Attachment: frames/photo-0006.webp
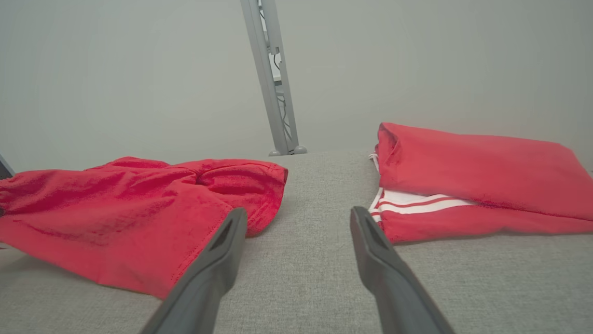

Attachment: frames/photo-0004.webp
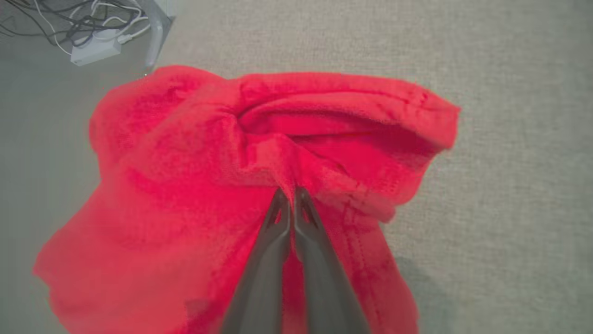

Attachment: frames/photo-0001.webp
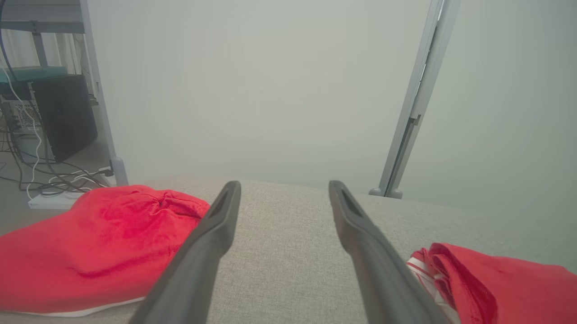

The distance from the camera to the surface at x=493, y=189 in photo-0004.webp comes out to 12.7 cm.
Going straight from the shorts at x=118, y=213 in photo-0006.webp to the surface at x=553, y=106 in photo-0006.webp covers 89.8 cm.
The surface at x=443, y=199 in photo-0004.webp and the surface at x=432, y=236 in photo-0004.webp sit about 2.3 cm from each other.
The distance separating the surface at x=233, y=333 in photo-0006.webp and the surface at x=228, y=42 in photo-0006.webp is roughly 62.6 cm.
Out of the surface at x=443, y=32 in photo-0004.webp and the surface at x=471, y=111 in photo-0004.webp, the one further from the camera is the surface at x=443, y=32 in photo-0004.webp.
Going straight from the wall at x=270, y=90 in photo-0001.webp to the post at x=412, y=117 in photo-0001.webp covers 43.3 cm.
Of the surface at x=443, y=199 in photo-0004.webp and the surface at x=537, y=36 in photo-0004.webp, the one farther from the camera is the surface at x=537, y=36 in photo-0004.webp.
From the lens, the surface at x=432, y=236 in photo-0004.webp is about 12.5 cm away.
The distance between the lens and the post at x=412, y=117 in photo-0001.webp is 66.0 cm.
